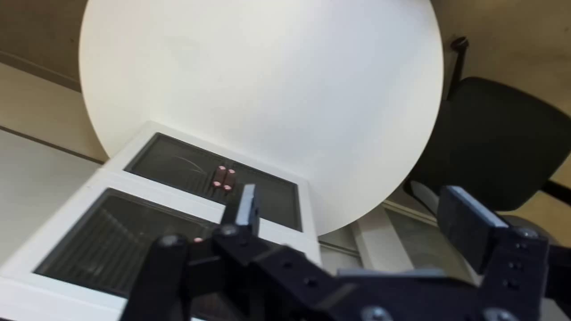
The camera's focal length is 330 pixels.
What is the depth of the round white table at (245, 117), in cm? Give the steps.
Physical size: about 91.0 cm
Edges: (89, 117), (436, 117)
Size in the image = 436 - 89 = 347 px
Distance = focal length * physical size / size in the image = 330 * 91.0 / 347 = 86.5 cm
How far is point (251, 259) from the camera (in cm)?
9.6
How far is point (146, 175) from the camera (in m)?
0.68
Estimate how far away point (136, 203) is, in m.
0.58
